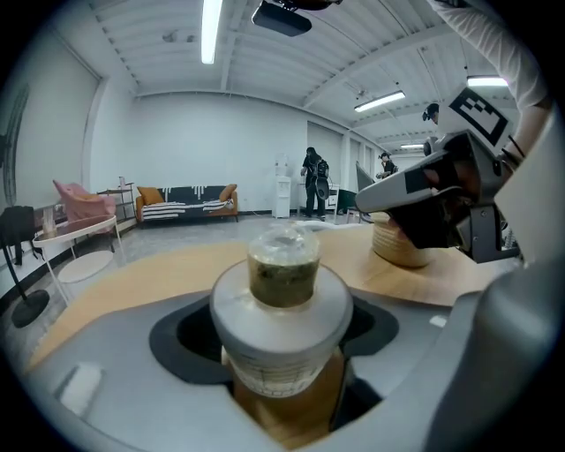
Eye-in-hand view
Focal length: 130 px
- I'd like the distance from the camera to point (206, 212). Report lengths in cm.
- 197.9 cm
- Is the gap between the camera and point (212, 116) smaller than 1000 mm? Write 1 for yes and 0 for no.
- 0
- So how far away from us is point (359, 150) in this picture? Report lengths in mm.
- 4210 mm
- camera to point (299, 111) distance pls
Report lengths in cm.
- 287.3 cm
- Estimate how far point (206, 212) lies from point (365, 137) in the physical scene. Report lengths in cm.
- 553.3 cm
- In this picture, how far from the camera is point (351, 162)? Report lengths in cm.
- 417.9 cm
